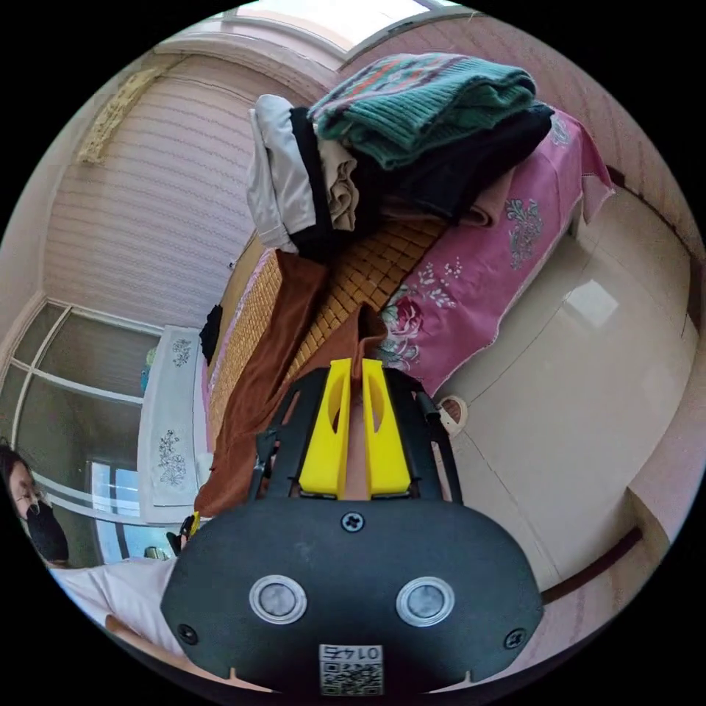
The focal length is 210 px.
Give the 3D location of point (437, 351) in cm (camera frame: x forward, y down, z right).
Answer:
(35.2, -1.6, 15.2)

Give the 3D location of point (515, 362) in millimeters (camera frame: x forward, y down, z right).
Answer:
(561, 6, 537)

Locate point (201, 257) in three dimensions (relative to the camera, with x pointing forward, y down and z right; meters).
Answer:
(1.521, -0.980, -1.457)

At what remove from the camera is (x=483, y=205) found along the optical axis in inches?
7.59

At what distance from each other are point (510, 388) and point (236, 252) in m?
2.285

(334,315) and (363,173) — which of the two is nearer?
(363,173)

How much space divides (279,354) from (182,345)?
197.8 cm

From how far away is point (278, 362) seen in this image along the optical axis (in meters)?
0.525

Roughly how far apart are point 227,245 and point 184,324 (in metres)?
1.026

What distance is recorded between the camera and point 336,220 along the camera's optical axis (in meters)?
0.343

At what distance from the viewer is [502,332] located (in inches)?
23.60

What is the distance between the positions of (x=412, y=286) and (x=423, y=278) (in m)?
0.022

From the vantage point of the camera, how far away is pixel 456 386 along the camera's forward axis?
0.692 m

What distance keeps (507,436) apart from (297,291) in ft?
2.516

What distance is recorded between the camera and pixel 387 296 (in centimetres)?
31.9

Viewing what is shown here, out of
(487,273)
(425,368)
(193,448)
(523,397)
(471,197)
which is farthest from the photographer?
(193,448)

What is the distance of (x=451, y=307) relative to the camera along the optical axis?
0.926 ft

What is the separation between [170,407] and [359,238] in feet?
6.007

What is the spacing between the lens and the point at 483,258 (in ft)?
0.809

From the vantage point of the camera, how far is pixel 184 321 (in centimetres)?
183.7

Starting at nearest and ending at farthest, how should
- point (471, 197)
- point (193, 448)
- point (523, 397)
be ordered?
point (471, 197)
point (523, 397)
point (193, 448)

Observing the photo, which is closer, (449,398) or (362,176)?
(362,176)

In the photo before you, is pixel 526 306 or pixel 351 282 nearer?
pixel 351 282
